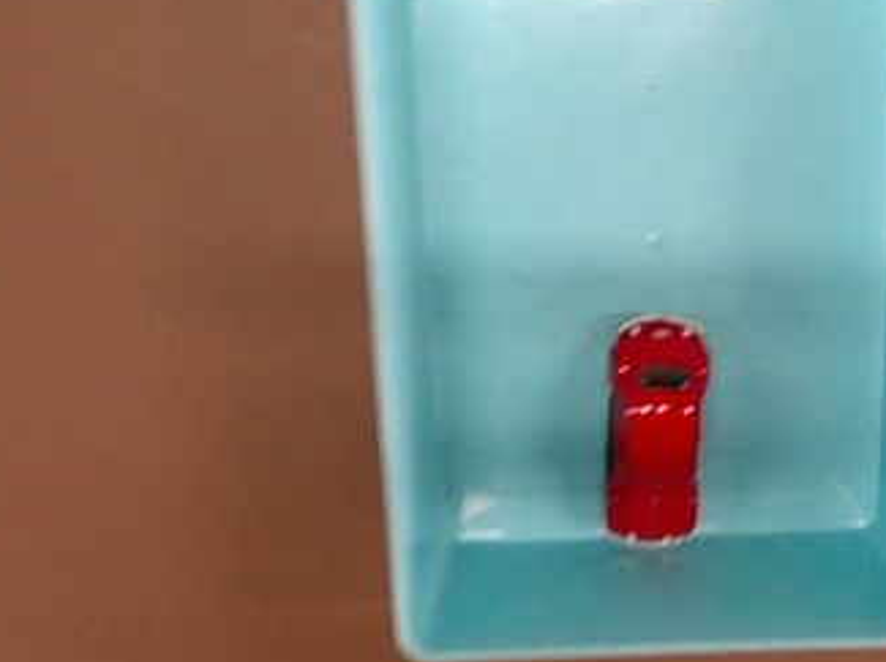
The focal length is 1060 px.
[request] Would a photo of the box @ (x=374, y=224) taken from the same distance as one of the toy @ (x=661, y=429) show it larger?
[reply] Yes
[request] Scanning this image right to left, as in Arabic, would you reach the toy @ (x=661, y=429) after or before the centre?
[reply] Before
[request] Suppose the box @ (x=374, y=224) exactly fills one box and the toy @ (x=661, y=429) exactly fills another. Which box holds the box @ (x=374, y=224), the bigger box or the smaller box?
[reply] The bigger box
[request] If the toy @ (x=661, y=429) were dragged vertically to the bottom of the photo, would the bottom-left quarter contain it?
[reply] No
